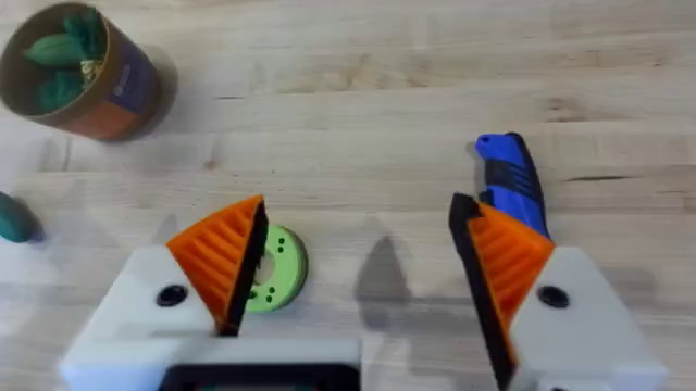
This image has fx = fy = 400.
200 mm — is the thick blue pen-shaped screwdriver seen at (511, 178) closer than that to the camera?
no
Say the depth of point (49, 365). [mm]
437 mm
Range to point (623, 374)? [mm]
92 mm
How far does point (612, 65) lie from the point of view of this shot? [mm]
395 mm
In this picture, how far from the camera is point (659, 167)? [mm]
365 mm
camera to point (456, 130) distance pls
[mm]
411 mm
